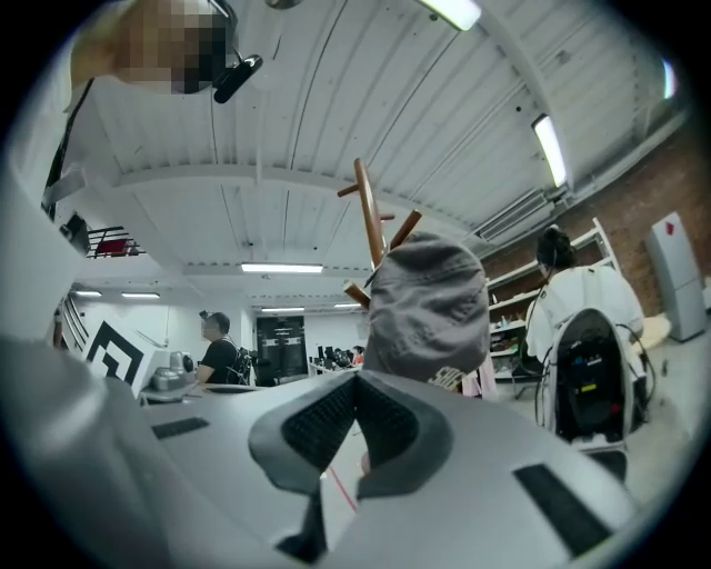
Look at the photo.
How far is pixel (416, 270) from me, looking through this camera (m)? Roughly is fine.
0.18 m
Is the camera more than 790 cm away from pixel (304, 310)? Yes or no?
no
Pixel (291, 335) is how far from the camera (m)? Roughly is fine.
4.54 m
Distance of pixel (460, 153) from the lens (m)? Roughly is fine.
1.35 m
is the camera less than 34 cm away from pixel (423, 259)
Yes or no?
yes
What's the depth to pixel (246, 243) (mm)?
2277 mm
